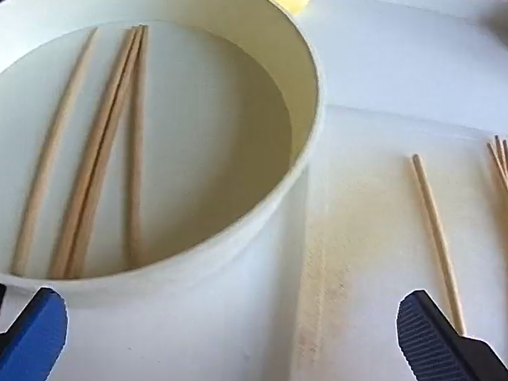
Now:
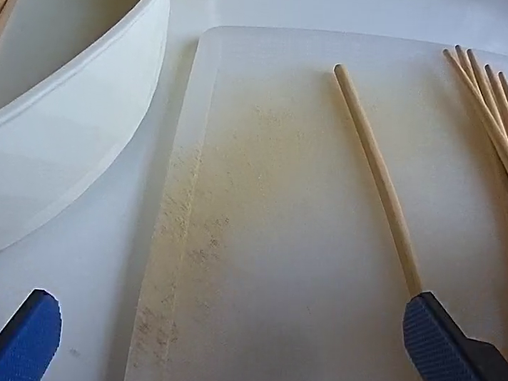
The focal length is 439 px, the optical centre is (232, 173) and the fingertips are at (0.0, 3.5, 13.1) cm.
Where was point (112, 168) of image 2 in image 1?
[263, 229]
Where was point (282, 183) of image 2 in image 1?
[381, 245]
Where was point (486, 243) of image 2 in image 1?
[502, 296]
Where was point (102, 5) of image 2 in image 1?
[230, 73]
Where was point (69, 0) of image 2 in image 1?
[197, 60]
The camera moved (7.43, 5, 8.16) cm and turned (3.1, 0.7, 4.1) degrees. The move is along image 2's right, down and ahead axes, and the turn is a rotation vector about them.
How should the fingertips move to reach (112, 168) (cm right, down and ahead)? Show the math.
In image 1: (263, 229)
Lens distortion: small
Corrected for the turn = (263, 229) rotated by (-3.1, -0.7, -4.1) degrees = (263, 251)
Shift in x = 263 − 112 = 151 px
Pixels from centre = 263 − 232 = 31 px
Depth = (focal length × move right − pixels from centre × move ahead) ÷ shift = (439 × 7.43 − 31 × 8.16) ÷ 151 = (3261.77 − 252.96) ÷ 151 = 3008.81 ÷ 151 = 19.9 cm
Right of the camera ≈ -5.6 cm
Down from the camera ≈ -0.3 cm
Offset = (right, down, depth) − fingertips = (-5.6, -0.3, 19.9) − (0.0, 3.5, 13.1) = (-5.6, -3.8, 6.8) cm
Is that point where the fingertips would close? no
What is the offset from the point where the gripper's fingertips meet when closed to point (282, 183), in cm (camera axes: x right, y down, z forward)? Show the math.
In image 1: (381, 245)
Lens distortion: too large to triangulate
Depth by eye ≈ 18.4 cm
Right of the camera = (x − centre x) × depth ÷ focal length = (282 − 232) × 18.4 ÷ 439 = 2.1 cm
Down from the camera = (y − centre y) × depth ÷ focal length = (183 − 173) × 18.4 ÷ 439 = 0.4 cm
Offset = (right, down, depth) − fingertips = (2.1, 0.4, 18.4) − (0.0, 3.5, 13.1) = (2.1, -3.1, 5.3) cm
Is that point where the fingertips would close? no
